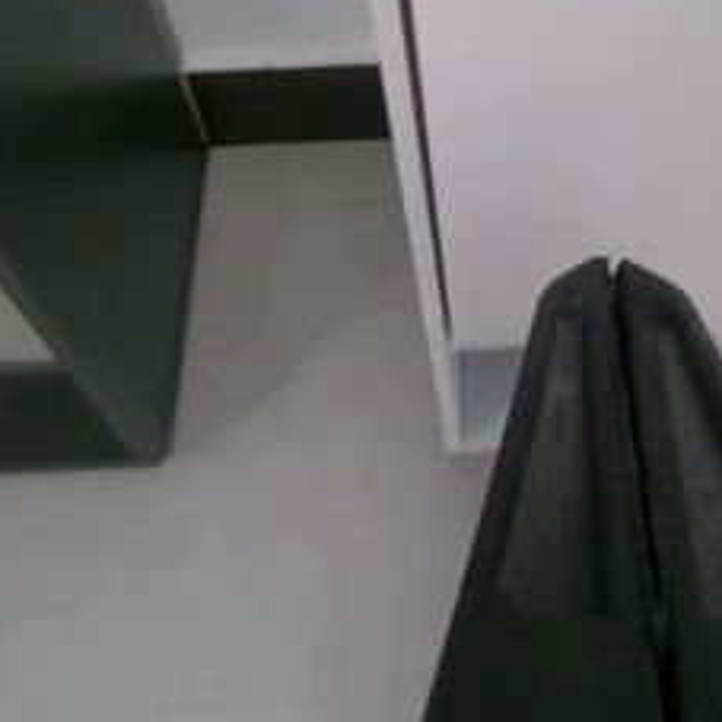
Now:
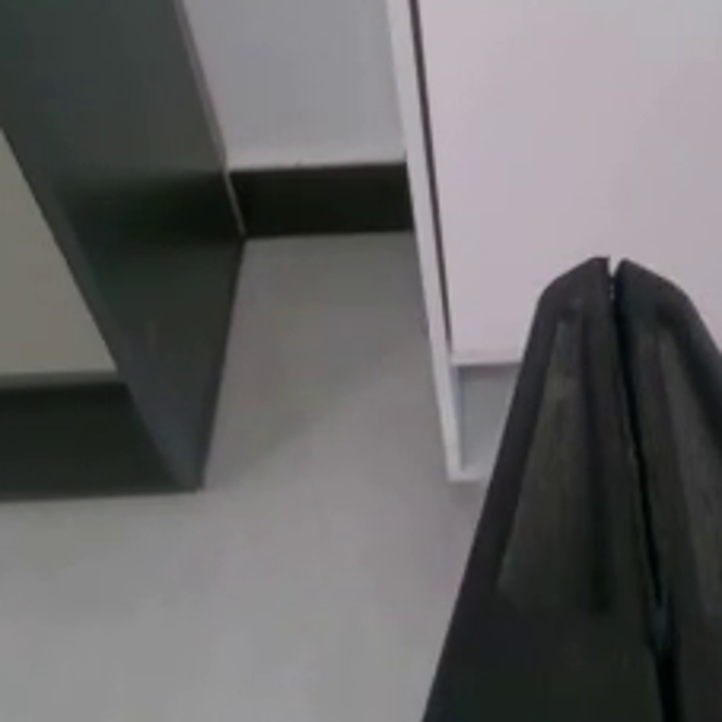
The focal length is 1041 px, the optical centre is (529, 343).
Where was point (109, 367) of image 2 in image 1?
[41, 353]
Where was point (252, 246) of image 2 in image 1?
[218, 155]
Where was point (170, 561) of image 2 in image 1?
[136, 543]
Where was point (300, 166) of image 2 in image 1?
[270, 69]
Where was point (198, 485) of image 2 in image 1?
[164, 454]
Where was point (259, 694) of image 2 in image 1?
[240, 702]
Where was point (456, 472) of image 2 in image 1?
[455, 445]
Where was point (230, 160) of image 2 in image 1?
[186, 61]
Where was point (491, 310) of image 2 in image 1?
[498, 295]
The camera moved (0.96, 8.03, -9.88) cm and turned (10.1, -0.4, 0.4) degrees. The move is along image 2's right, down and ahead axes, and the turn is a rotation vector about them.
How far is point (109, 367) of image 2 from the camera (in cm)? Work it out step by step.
In image 1: (41, 353)
Lens distortion: small
Without the rotation = (41, 353) rotated by (-10.1, 0.4, -0.4) degrees = (42, 542)
Disparity in y = 542 - 367 = 175 px
Pixels from centre = 542 - 343 = 199 px
Depth = (focal length * move down - pixels from centre * move ahead) / disparity = (1041 * 8.03 - 199 * (-9.88)) / 175 = (8359.23 - (-1966.12)) / 175 = 10325.35 / 175 = 59.0 cm
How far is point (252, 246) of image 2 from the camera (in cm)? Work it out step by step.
In image 1: (218, 155)
Lens distortion: small
Without the rotation = (218, 155) rotated by (-10.1, 0.4, -0.4) degrees = (230, 343)
Disparity in y = 343 - 246 = 97 px
Pixels from centre = 343 - 343 = 0 px
Depth = (focal length * move down - pixels from centre * move ahead) / disparity = (1041 * 8.03 - 0 * (-9.88)) / 97 = (8359.23 - 0) / 97 = 8359.23 / 97 = 86.2 cm
